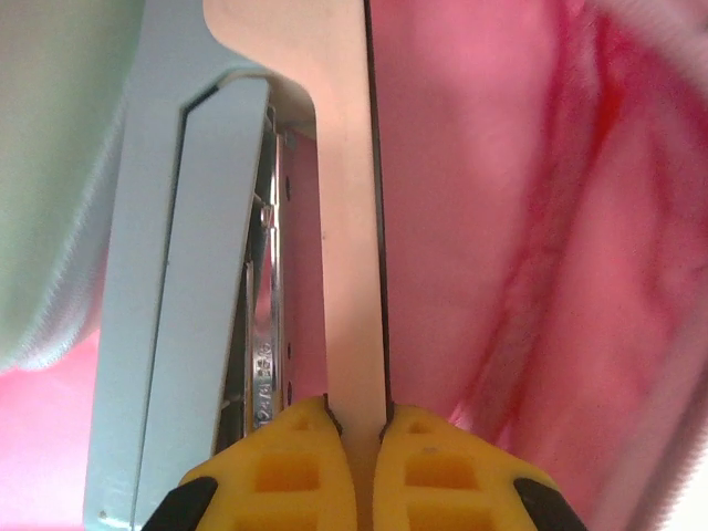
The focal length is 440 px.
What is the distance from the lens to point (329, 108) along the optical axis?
86mm

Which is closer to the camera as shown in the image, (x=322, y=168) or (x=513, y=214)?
(x=322, y=168)

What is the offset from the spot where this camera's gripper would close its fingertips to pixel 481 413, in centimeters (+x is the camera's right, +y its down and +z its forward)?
(3.8, 1.0, 4.2)

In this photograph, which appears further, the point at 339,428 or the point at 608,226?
the point at 608,226

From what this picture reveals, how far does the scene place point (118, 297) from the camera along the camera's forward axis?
0.09m

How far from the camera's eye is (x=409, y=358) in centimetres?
13.2

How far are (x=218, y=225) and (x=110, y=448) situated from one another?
2.12 inches

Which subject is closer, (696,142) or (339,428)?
(339,428)

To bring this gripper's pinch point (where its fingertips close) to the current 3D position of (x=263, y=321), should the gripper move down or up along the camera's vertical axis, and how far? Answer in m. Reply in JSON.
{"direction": "up", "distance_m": 0.022}

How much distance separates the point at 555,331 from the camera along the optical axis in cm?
13.4

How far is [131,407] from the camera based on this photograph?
0.09 meters

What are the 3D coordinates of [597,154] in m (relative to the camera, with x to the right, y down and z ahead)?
(0.075, -0.036, 0.133)

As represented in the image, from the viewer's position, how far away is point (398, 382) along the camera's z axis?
0.431 ft

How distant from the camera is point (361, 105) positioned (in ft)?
0.28

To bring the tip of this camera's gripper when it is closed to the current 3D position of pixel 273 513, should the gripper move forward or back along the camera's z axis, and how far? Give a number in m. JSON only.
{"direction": "back", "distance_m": 0.036}

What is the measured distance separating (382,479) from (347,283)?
3.5 centimetres

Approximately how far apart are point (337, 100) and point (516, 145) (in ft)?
0.24

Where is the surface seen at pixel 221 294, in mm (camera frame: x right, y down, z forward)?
(-28, 5, 92)

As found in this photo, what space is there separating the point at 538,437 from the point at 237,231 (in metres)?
0.11

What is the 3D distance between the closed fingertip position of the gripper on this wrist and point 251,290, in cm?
4.0

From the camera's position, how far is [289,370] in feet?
0.37

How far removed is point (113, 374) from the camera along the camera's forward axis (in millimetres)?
94

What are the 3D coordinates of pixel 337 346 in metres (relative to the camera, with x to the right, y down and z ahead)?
(-0.003, 0.014, 0.083)

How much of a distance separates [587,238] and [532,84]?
0.166 ft
